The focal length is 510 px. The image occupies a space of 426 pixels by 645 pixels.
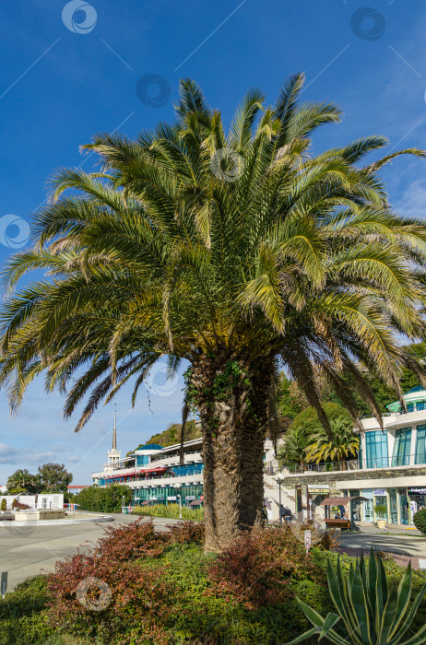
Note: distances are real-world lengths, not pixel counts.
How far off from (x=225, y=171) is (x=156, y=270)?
238cm

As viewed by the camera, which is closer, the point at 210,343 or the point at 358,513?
the point at 210,343

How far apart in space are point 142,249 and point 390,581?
6.97 meters

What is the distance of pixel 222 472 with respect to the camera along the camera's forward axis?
10.1 metres

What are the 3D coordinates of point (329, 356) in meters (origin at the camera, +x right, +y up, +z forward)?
(2.97, -0.86, 13.09)

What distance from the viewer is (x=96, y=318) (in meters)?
10.3

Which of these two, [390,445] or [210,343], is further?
[390,445]

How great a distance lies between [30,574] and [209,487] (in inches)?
250

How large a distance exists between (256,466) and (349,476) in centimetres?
3146

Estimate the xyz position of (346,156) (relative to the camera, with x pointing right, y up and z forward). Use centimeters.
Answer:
(276, 345, 1066)

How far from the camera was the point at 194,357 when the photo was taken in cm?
1096

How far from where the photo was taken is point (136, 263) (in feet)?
31.4

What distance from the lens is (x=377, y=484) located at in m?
36.6

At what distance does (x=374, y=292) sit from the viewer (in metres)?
9.80

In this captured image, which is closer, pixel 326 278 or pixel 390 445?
pixel 326 278

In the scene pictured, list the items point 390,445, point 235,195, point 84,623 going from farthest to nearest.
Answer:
point 390,445 > point 235,195 > point 84,623

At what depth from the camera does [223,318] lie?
32.8ft

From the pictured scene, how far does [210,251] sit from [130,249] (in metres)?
1.50

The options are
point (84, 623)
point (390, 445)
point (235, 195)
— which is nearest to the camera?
point (84, 623)

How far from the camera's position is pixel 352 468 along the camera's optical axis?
43.0 m

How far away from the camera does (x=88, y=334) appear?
11.2 metres

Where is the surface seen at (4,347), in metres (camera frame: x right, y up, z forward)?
(-3.65, -0.44, 8.98)

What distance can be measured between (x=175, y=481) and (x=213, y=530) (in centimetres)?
5144
